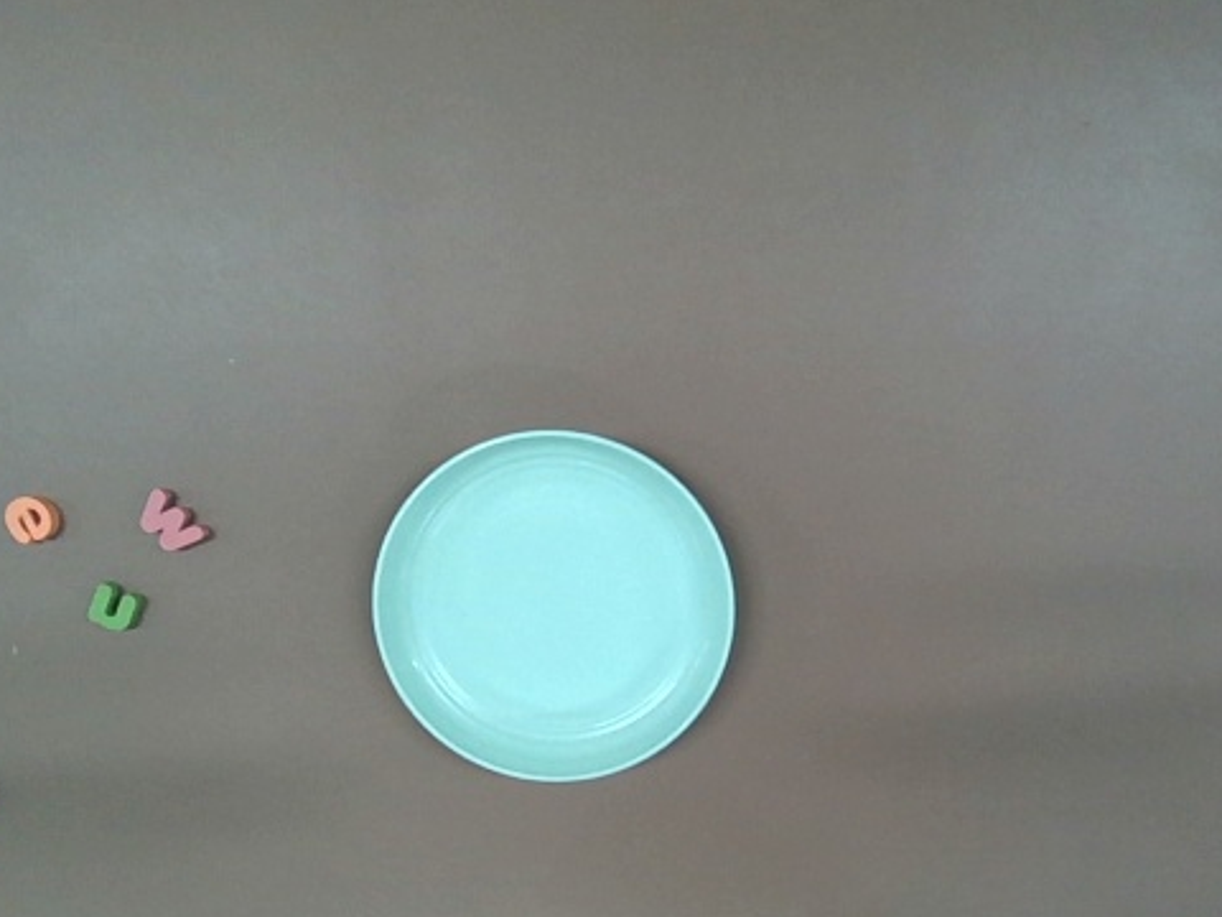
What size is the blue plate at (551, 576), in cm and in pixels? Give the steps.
Real size ≈ 19.7 cm
Opposite edges: (375, 606), (731, 606)
Size in pixels = 731 - 375 = 356 px
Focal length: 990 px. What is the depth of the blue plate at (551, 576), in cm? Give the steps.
Depth = focal length * real size / size in pixels = 990 * 19.7 / 356 = 54.8 cm
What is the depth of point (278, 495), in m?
0.55
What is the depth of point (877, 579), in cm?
56.4
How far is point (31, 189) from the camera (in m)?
0.52
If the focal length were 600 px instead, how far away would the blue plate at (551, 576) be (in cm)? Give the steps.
Depth = focal length * real size / size in pixels = 600 * 19.7 / 356 = 33.2 cm
